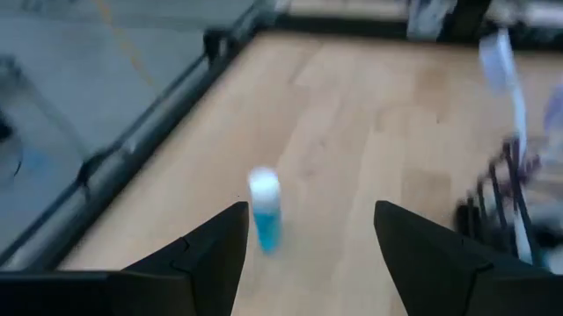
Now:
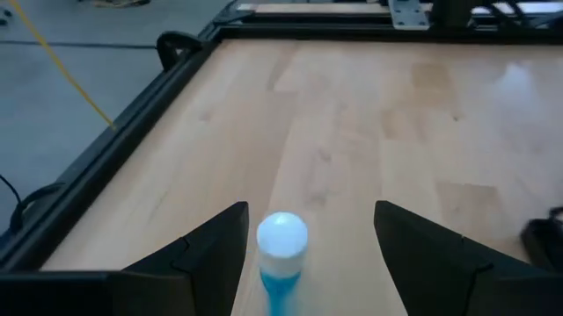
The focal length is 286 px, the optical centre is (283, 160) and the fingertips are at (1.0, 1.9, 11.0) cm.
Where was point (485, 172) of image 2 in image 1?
[446, 164]
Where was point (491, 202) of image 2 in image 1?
[443, 187]
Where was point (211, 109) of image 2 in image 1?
[239, 99]
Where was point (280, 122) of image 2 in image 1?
[292, 113]
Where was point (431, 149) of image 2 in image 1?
[409, 144]
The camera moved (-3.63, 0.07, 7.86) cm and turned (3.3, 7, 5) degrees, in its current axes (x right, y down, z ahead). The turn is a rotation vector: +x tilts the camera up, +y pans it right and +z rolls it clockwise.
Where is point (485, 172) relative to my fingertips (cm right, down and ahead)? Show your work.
Same point in image 1: (446, 164)
Lens distortion: small
Without the rotation = (446, 164) rotated by (-3.3, -7, -5) degrees = (403, 168)
Shift in x = 403 - 485 = -82 px
Pixels from centre = 403 - 283 = 120 px
Depth = (focal length × move right - pixels from centre × move ahead) / shift = (286 × (-3.63) - 120 × 7.86) / (-82) = (-1038.18 - 943.2) / (-82) = -1981.38 / (-82) = 24.2 cm
Right of the camera ≈ 17.3 cm
Down from the camera ≈ 1.0 cm
From the fingertips = (right, down, depth) - fingertips = (17.3, 1.0, 24.2) - (1.0, 1.9, 11.0) = (16.3, -0.9, 13.2) cm
If I closed now, would that point be between the fingertips? no
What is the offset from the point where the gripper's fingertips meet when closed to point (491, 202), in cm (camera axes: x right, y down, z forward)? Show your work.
Same point in image 1: (443, 187)
Lens distortion: small
Without the rotation = (443, 187) rotated by (-3.3, -7, -5) degrees = (403, 190)
Shift in x = 403 - 491 = -88 px
Pixels from centre = 403 - 283 = 120 px
Depth = (focal length × move right - pixels from centre × move ahead) / shift = (286 × (-3.63) - 120 × 7.86) / (-88) = (-1038.18 - 943.2) / (-88) = -1981.38 / (-88) = 22.5 cm
Right of the camera ≈ 16.6 cm
Down from the camera ≈ 3.3 cm
From the fingertips = (right, down, depth) - fingertips = (16.6, 3.3, 22.5) - (1.0, 1.9, 11.0) = (15.6, 1.4, 11.5) cm
If I closed now, would that point be between the fingertips? no
